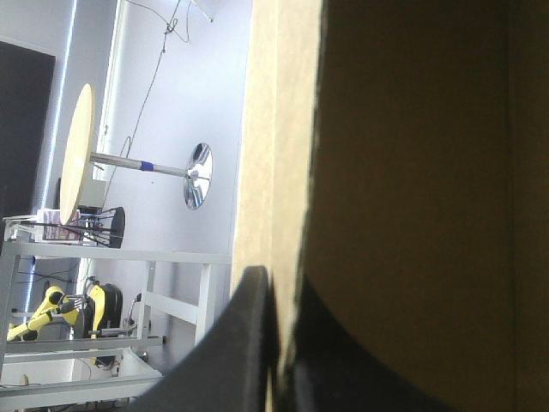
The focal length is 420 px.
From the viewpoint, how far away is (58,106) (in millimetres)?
3710

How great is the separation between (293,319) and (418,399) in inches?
1.20

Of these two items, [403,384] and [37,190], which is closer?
[403,384]

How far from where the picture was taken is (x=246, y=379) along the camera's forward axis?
67mm

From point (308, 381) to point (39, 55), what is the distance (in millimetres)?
4234

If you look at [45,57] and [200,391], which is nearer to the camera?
[200,391]

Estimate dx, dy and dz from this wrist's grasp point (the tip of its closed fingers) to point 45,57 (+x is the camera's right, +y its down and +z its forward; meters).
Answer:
(-1.926, -1.126, 3.544)

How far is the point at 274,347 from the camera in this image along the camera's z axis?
0.09m

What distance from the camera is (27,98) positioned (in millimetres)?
3590

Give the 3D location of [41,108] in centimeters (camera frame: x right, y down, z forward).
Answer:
(-195.2, -65.0, 364.6)

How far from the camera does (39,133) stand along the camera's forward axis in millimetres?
3635

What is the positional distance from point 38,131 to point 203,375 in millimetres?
4091

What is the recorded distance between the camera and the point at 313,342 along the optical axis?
79 millimetres

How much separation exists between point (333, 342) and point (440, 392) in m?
0.09

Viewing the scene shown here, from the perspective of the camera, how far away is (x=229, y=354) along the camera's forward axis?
0.07 metres

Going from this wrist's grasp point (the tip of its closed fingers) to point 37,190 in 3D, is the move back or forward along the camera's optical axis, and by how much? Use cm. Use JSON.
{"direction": "forward", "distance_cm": 349.7}

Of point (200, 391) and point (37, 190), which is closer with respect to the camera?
point (200, 391)

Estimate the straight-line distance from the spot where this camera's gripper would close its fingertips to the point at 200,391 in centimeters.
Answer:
5.8

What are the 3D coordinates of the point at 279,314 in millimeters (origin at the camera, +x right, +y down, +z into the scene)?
(2, 28, 91)

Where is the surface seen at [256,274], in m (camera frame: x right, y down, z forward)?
(-0.004, 0.023, 0.109)

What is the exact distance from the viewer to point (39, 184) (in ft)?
11.90

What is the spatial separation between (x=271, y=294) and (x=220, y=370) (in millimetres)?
29

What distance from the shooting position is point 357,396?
0.199ft
